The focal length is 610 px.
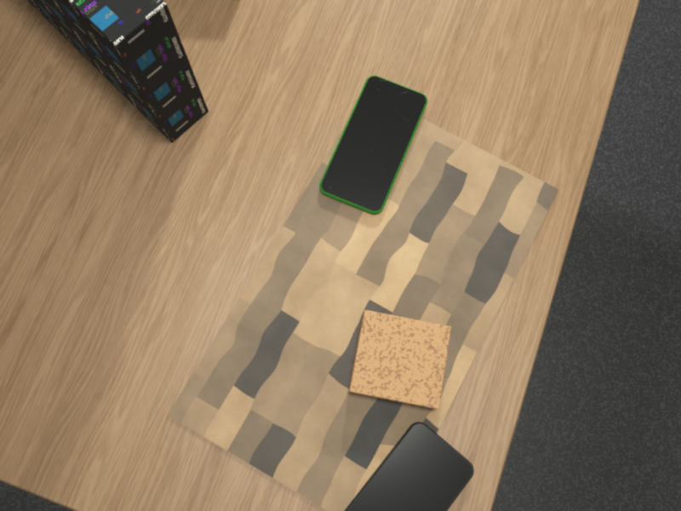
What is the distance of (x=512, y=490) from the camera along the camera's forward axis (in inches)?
52.30

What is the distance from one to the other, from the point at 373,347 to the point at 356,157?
0.697ft

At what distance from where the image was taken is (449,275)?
66.2 cm

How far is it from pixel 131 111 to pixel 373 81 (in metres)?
0.28

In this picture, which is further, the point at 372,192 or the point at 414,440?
the point at 372,192

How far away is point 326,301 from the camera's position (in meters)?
0.65

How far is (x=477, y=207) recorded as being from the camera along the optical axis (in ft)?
2.24

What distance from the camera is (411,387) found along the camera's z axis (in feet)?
2.00

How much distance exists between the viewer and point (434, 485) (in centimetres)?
60.4

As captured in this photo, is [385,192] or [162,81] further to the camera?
[385,192]

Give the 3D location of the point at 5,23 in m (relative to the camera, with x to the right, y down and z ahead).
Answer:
(-0.394, -0.273, 0.722)

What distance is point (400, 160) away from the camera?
0.68 metres

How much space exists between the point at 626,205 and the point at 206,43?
115.4 cm

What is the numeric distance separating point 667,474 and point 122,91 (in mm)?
1342

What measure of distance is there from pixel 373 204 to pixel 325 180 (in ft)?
0.19

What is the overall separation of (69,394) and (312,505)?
271 millimetres

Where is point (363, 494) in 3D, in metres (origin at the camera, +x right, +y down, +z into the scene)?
(0.023, 0.234, 0.600)

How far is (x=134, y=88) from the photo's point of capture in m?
0.59

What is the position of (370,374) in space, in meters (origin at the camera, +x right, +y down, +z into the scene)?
(0.030, 0.118, 0.610)

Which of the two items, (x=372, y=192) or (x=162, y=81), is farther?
(x=372, y=192)

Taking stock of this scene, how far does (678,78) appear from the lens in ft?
5.17
